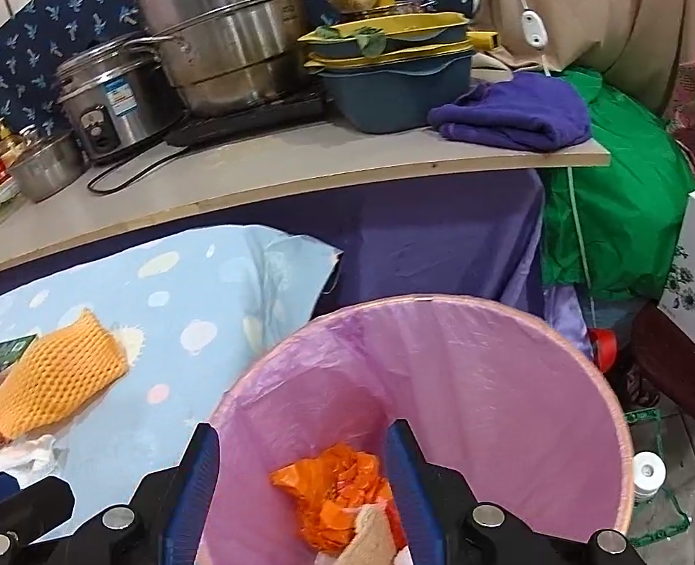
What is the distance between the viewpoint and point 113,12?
2.663 feet

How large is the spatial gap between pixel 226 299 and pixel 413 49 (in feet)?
1.17

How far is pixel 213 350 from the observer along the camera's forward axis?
0.34 metres

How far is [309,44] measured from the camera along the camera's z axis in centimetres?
51.9

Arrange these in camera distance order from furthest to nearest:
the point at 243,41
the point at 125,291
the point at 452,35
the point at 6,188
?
the point at 6,188, the point at 243,41, the point at 452,35, the point at 125,291

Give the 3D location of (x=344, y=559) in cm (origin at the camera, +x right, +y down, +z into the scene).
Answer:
(0.2, 17.3, 23.2)

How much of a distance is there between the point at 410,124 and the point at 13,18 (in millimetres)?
1169

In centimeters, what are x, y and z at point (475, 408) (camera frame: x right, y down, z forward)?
(9.6, 9.1, 30.2)

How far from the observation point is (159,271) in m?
0.44

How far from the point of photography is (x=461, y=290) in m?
0.67

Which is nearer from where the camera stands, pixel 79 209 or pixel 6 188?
pixel 79 209

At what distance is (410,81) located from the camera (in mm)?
486

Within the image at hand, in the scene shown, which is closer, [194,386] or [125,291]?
[194,386]

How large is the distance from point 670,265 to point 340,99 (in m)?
0.55

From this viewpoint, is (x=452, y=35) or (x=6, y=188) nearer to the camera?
(x=452, y=35)

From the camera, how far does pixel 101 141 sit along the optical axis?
0.76m

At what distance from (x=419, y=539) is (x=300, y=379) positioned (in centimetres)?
21.7

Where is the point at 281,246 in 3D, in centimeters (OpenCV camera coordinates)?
(-7.9, -4.4, 51.4)

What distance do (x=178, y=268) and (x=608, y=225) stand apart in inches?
22.98

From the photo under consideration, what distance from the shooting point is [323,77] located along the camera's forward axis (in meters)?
0.54

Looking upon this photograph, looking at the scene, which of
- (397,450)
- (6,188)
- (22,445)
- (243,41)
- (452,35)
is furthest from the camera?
(6,188)

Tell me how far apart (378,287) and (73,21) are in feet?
3.42

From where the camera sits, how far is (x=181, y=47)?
0.56m
